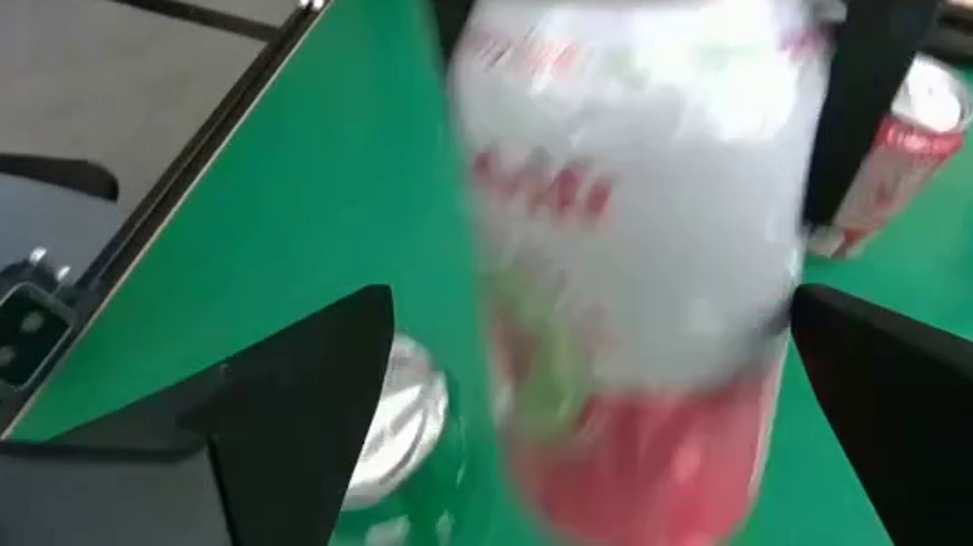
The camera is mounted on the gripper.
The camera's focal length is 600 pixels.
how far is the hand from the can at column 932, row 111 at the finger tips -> 27.1 centimetres
